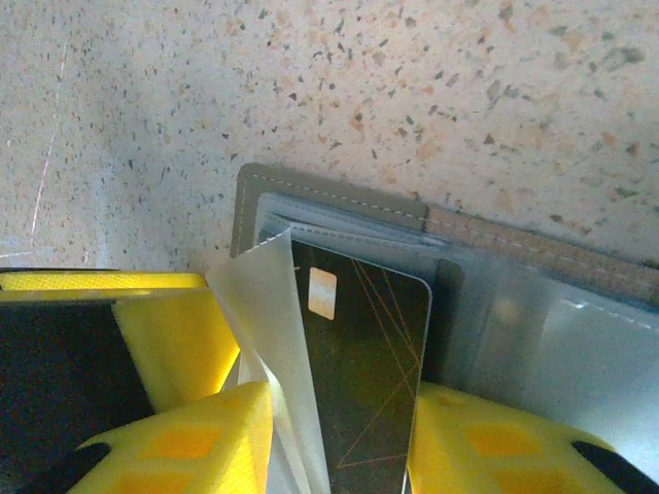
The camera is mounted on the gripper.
1. Find the distance between the spot at pixel (x=488, y=225) and the spot at pixel (x=371, y=47).
[A] 0.090 m
[B] 0.051 m
[C] 0.016 m
[D] 0.029 m
[B] 0.051 m
2. Compared with the spot at pixel (x=173, y=221), is the spot at pixel (x=446, y=250) farther from the camera?
[A] No
[B] Yes
[A] No
3. Where along the depth axis is the spot at pixel (x=522, y=130), counting from the camera?
[A] 0.038 m
[B] 0.079 m
[C] 0.009 m
[D] 0.019 m
[B] 0.079 m
4. Where along the depth axis is the spot at pixel (x=417, y=418), counting from the camera?
[A] 0.143 m
[B] 0.080 m
[B] 0.080 m
